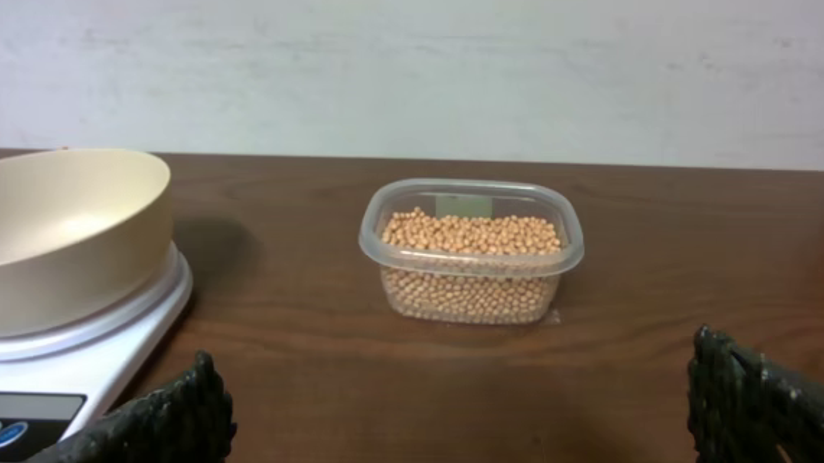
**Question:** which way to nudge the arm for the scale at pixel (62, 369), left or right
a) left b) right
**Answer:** a

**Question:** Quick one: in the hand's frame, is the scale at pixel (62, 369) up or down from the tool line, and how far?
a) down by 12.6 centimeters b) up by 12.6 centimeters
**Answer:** a

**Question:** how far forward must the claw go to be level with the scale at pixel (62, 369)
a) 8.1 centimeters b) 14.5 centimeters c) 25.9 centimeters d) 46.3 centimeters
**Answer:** b

